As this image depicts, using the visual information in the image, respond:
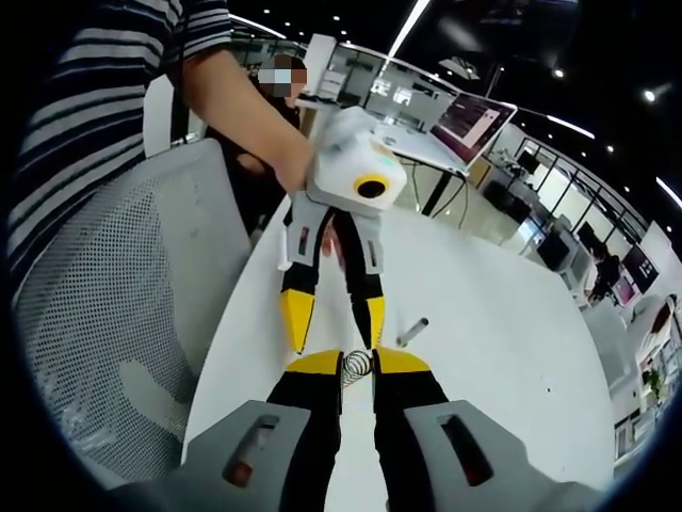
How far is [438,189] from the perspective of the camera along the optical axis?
0.79 meters

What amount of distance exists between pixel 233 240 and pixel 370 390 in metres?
0.26

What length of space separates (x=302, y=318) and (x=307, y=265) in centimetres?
4.2

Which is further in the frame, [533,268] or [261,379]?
[533,268]

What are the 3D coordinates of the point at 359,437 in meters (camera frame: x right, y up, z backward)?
(0.010, -0.189, -0.173)

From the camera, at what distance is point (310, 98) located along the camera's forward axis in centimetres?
171.2

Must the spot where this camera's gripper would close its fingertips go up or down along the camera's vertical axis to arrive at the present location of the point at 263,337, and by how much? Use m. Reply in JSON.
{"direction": "down", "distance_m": 0.033}

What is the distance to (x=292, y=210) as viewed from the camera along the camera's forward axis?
183mm

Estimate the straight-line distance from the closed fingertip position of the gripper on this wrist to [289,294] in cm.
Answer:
6.7

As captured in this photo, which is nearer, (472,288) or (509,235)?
(472,288)

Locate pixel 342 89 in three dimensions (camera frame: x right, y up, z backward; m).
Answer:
(-0.176, 3.783, -4.229)

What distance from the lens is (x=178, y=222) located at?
7.06 inches

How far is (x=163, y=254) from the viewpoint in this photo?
6.39 inches

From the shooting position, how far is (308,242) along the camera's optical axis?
0.18 metres

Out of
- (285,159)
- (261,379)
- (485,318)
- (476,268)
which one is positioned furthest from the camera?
(476,268)

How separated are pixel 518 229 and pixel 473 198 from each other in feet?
4.28

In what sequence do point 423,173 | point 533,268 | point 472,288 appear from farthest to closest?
1. point 423,173
2. point 533,268
3. point 472,288

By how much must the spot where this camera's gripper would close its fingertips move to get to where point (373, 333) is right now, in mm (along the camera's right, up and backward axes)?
(15, -5, -54)

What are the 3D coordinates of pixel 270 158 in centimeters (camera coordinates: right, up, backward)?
(-9.1, 10.7, -23.0)

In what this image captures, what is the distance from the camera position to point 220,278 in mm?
249

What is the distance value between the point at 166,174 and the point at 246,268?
16.8 centimetres

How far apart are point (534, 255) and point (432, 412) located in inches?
184.97

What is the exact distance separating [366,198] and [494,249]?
620 millimetres

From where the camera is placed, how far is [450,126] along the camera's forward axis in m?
0.62

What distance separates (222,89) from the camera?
17.9 cm

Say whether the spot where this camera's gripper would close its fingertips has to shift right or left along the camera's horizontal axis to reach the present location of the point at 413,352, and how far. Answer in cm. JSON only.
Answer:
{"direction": "right", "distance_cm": 8.1}

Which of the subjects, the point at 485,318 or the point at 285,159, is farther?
the point at 485,318
